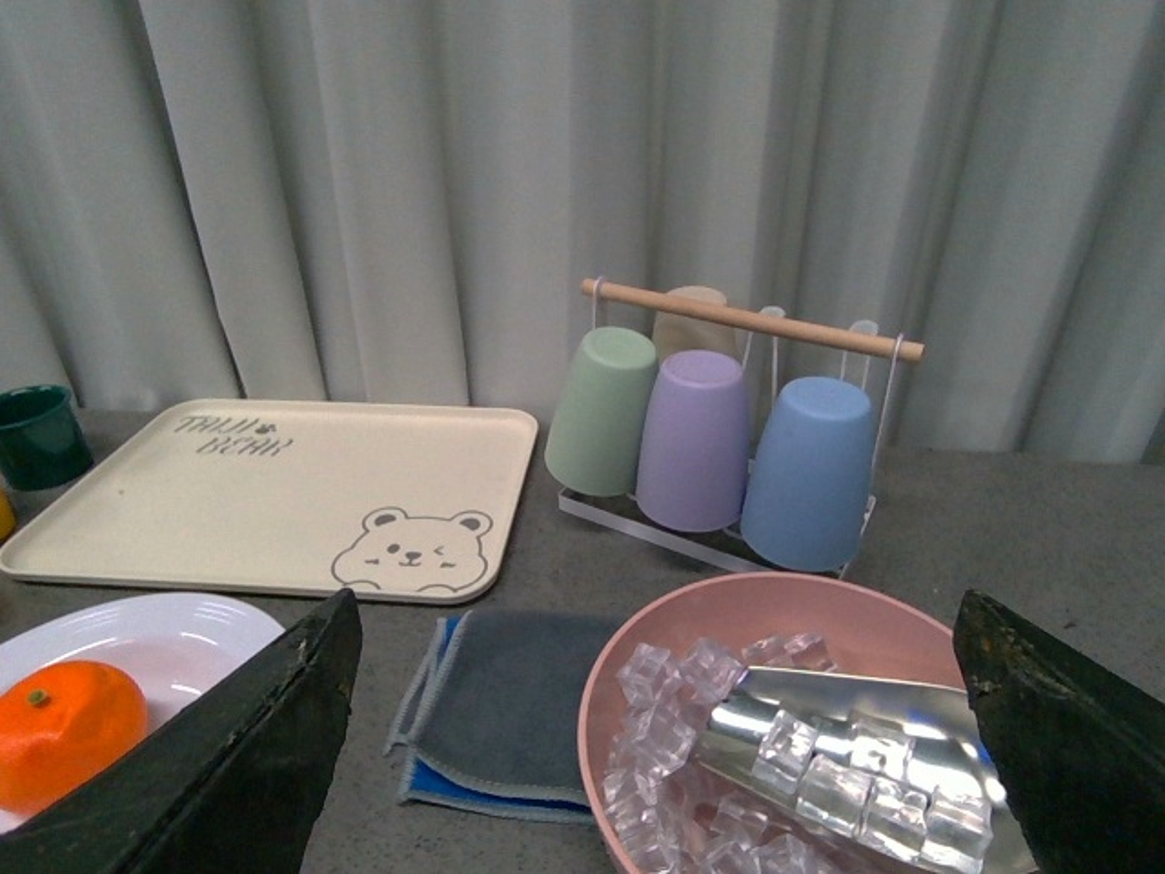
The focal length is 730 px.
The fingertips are 28 cm off the tabletop.
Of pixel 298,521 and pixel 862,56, pixel 862,56 is higher.
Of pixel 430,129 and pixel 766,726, pixel 430,129 is higher.
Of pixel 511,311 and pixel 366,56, pixel 511,311 is lower.
